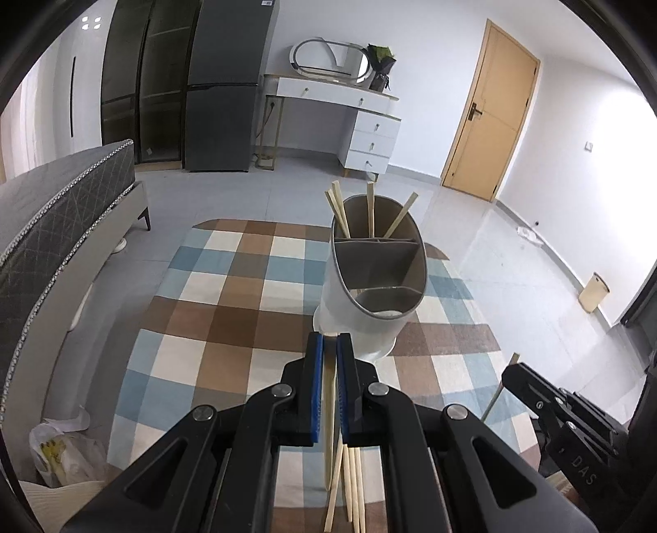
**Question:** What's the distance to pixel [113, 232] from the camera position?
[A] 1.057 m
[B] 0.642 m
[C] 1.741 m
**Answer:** B

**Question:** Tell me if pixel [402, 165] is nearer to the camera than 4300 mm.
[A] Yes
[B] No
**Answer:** A

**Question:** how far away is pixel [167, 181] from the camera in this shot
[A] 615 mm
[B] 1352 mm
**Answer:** B

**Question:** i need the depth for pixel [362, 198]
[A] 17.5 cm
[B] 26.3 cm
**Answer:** B

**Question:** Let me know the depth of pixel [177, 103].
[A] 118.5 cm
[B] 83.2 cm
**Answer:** A

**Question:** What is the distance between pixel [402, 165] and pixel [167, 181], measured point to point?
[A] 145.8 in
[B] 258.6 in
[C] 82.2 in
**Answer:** C

